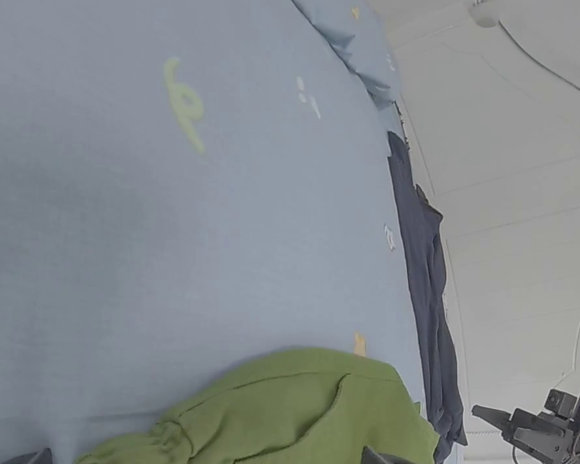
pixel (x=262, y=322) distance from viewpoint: 16cm
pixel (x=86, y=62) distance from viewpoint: 11cm
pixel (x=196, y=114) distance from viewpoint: 16cm
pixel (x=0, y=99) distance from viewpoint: 8cm
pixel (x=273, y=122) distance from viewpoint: 24cm
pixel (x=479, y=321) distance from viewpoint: 87cm
